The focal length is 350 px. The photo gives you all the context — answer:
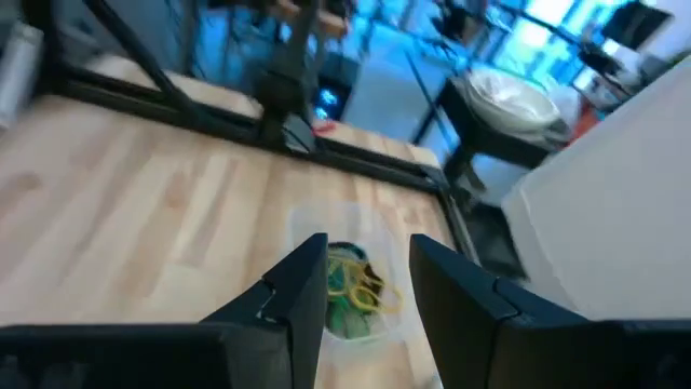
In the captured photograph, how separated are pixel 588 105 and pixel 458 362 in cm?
166.3

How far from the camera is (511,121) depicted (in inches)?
46.45

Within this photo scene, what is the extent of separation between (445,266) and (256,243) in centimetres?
44.1

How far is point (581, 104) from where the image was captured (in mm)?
1399

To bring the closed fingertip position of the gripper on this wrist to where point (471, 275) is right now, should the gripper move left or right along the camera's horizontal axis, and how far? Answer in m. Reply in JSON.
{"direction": "right", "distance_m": 0.018}

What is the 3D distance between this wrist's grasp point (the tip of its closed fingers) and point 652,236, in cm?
13.8

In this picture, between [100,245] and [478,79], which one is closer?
[100,245]

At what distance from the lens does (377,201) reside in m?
0.665

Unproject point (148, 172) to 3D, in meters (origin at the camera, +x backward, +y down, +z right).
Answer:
(-0.522, -0.031, -0.294)

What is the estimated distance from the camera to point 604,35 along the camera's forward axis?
3.384 meters

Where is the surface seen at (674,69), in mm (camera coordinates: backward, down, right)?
(-189, -67, 179)

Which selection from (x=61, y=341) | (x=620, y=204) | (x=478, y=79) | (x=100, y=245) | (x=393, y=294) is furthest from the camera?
(x=478, y=79)

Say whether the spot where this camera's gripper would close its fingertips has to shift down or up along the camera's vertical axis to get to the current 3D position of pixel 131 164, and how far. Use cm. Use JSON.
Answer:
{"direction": "up", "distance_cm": 6.0}

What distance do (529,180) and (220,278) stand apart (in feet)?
1.190

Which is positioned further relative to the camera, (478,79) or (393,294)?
(478,79)

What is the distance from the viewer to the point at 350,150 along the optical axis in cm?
72.8

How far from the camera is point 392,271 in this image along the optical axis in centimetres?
54.4

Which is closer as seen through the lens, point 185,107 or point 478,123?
point 185,107

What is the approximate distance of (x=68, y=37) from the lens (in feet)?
1.854

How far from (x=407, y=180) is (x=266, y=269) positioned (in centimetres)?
36.8

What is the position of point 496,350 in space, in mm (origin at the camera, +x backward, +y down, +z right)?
(-61, 28, 27)

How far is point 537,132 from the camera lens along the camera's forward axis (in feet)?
4.075

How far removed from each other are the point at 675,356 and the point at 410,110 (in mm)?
3037

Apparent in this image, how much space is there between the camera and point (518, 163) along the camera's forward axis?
127.5cm

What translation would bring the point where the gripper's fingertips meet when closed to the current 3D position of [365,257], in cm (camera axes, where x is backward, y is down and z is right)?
(-40.4, 7.6, 2.0)

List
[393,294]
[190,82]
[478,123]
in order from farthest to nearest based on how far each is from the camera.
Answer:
1. [478,123]
2. [190,82]
3. [393,294]

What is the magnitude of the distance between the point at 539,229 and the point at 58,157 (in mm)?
591
